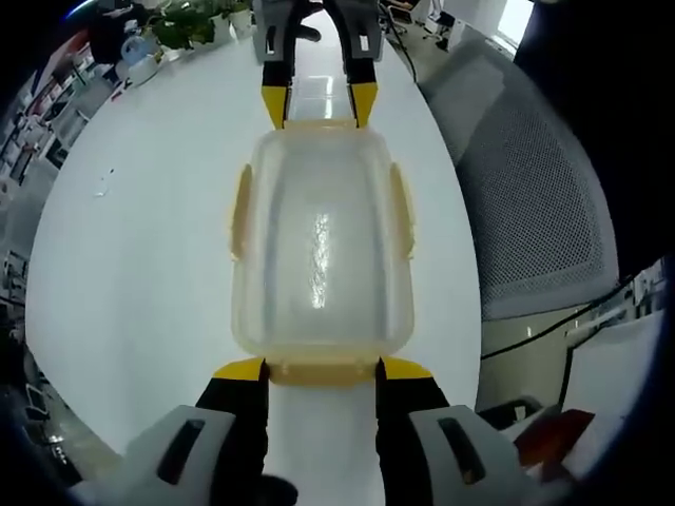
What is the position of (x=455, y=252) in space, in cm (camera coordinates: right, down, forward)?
(13.6, -0.3, 21.9)

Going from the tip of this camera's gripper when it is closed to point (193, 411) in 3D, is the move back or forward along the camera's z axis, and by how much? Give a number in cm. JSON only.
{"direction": "back", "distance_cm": 7.2}

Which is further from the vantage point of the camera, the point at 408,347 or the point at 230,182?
the point at 230,182

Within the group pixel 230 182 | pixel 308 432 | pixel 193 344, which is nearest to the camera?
pixel 308 432

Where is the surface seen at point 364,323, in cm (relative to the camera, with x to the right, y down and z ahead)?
(2.8, 5.6, 17.9)

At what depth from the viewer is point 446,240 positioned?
0.222m

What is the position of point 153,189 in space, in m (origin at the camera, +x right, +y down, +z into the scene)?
(-0.256, -0.095, 0.236)

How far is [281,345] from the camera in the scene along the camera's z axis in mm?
170

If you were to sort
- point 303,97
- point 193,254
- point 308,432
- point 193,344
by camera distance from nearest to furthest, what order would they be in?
point 308,432 → point 193,344 → point 193,254 → point 303,97

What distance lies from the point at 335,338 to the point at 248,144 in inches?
10.01

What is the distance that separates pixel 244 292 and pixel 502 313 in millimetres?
272

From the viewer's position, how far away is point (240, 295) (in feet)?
0.642

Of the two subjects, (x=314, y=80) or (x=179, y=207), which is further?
(x=314, y=80)

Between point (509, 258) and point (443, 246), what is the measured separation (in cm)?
8.6

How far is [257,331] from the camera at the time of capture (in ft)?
0.593

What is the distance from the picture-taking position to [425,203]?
0.769 ft

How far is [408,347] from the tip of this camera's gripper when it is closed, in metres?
0.107

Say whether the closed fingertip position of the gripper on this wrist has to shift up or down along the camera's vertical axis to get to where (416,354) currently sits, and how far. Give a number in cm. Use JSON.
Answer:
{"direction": "down", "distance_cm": 4.5}

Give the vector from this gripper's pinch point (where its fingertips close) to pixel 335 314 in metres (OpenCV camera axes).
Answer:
(0.007, -0.001, 0.056)

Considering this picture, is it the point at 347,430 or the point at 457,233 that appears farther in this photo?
the point at 457,233

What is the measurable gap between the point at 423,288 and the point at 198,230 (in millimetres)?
247

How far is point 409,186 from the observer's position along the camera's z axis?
241 mm

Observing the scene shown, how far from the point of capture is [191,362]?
0.584 feet

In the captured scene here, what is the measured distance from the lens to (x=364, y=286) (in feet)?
0.618

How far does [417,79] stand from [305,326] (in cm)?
48.6

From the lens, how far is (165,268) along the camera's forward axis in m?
0.205

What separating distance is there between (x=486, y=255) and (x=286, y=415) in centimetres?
28.3
